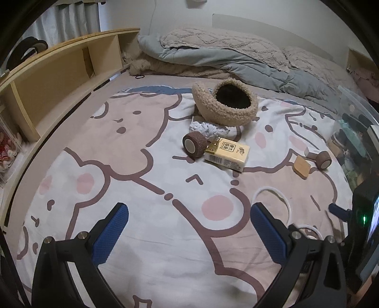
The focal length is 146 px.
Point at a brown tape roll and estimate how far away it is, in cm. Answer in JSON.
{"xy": [194, 144], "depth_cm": 25.7}
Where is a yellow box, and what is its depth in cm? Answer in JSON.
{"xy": [227, 154], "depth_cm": 24.2}
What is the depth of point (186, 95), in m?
0.40
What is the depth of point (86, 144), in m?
0.27
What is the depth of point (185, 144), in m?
0.28
